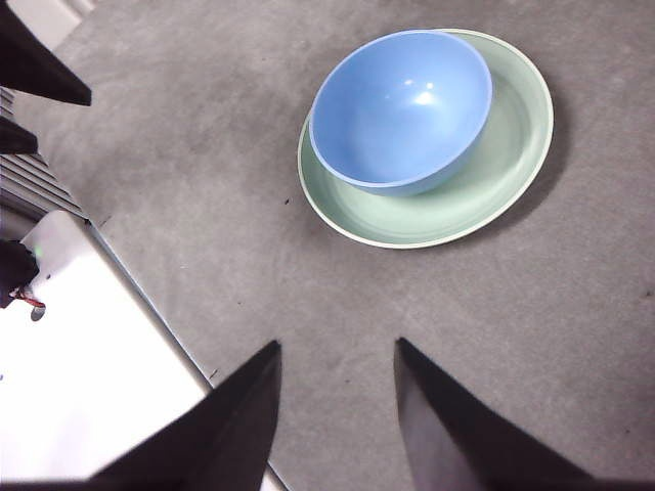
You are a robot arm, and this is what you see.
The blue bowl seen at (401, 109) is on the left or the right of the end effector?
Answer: Right
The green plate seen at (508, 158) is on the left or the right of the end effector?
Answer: Right
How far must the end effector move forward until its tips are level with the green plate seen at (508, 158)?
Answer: Approx. 24.4 centimeters
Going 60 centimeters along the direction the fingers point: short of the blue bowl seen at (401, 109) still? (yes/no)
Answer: No
